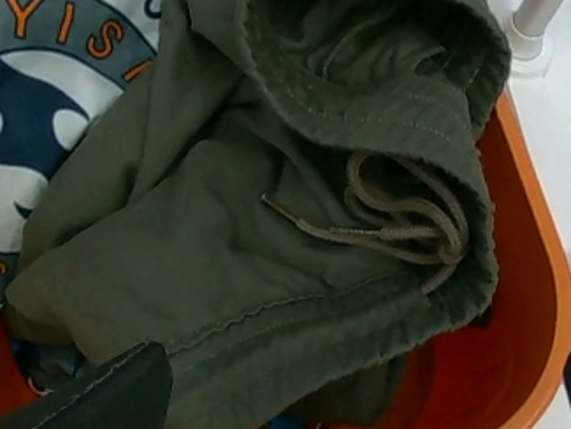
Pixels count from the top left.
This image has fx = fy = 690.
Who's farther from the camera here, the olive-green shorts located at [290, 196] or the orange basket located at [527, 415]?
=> The olive-green shorts.
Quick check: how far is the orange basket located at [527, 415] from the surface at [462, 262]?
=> Approx. 2.6 inches.
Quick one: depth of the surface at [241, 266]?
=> Approx. 11.4 inches.
